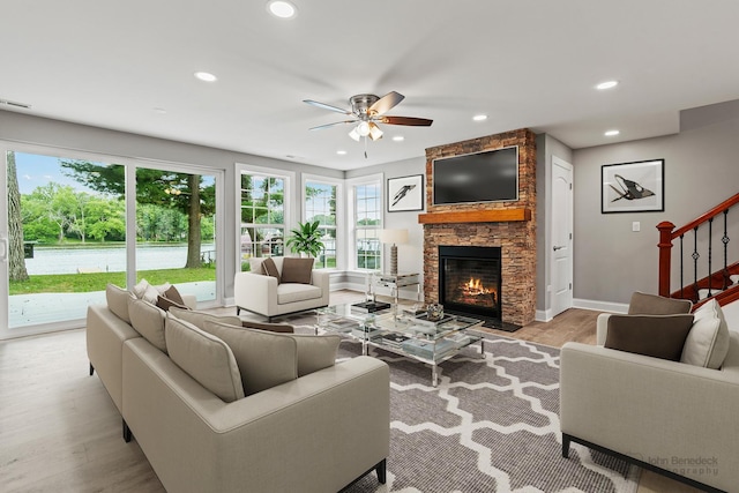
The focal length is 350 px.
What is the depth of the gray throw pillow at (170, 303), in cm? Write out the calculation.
Opposite edges: (158, 296), (188, 309)
Real size ≈ 20.7 cm
Apparent size = √((188 - 158)² + (309 - 296)²) = 33 px
Depth = focal length × real size / apparent size = 350 × 20.7 / 33 = 219.5 cm
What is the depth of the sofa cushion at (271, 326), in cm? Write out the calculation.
Opposite edges: (242, 325), (294, 329)
Real size ≈ 24.4 cm
Apparent size = √((294 - 242)² + (329 - 325)²) = 52 px
Depth = focal length × real size / apparent size = 350 × 24.4 / 52 = 164.2 cm
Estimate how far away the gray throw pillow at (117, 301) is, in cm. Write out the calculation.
Opposite edges: (108, 283), (130, 323)
Real size ≈ 30.8 cm
Apparent size = √((130 - 108)² + (323 - 283)²) = 46 px
Depth = focal length × real size / apparent size = 350 × 30.8 / 46 = 234.3 cm
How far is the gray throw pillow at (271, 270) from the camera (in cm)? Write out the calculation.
Opposite edges: (267, 257), (278, 284)
Real size ≈ 40.6 cm
Apparent size = √((278 - 267)² + (284 - 257)²) = 29 px
Depth = focal length × real size / apparent size = 350 × 40.6 / 29 = 490.0 cm
